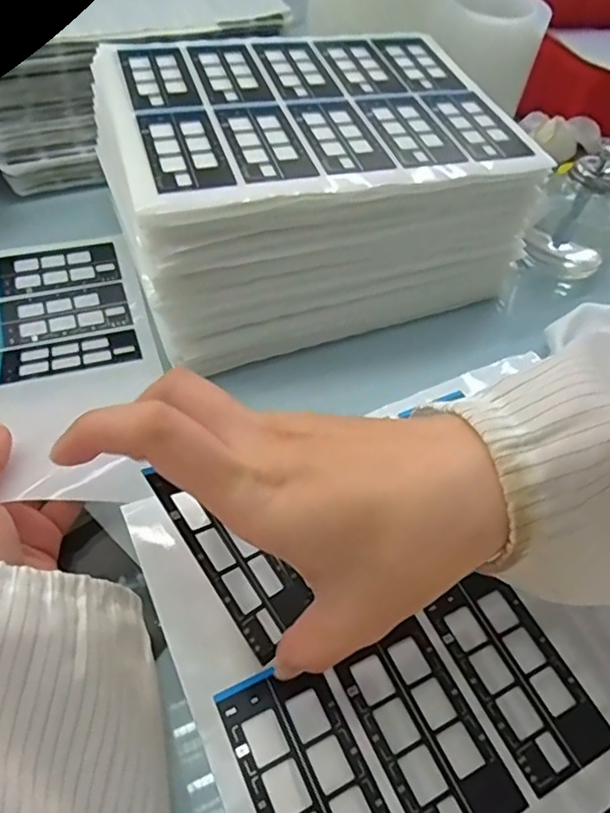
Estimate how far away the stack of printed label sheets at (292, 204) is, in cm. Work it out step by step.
Edge pixels: (99, 161), (552, 161)
Actual span: about 34.8 cm
Span in the image = 552 - 99 = 453 px
Focal length: about 590 px
Distance from the camera = focal length * actual span / span in the image = 590 * 34.8 / 453 = 45.3 cm
